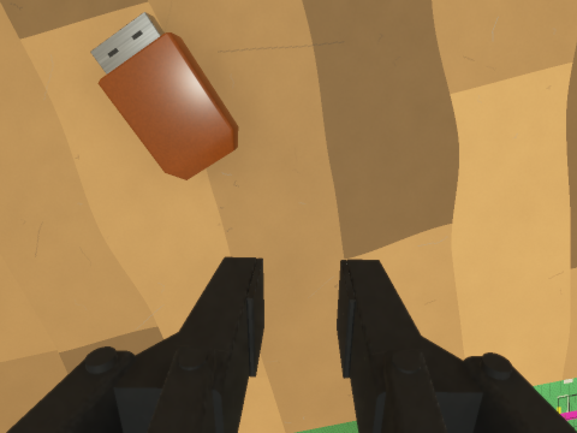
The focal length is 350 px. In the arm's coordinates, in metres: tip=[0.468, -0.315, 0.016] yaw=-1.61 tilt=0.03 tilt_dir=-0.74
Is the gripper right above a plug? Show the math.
Plug: pixel (165, 98)
Spot straight below the gripper: (300, 240)
Gap right in the picture ≈ -0.043 m
Gap up in the picture ≈ 0.053 m
Picture right, in the arm's axes = (cos(yaw), sin(yaw)) = (cos(-1.61), sin(-1.61)) = (-0.039, -0.999)
Picture up, in the arm's axes = (-sin(yaw), cos(yaw)) = (0.999, -0.039)
Move = gap right × picture right + gap up × picture up = -0.043 × (-0.039, -0.999) + 0.053 × (0.999, -0.039) = (0.055, 0.041) m
Target = tip + move = (0.468, -0.315) + (0.055, 0.041) = (0.523, -0.274) m
Distance to move = √(0.055² + 0.041²) = 0.069 m
Lined up (within 0.02 m)? 0.069 ≥ 0.02, so no
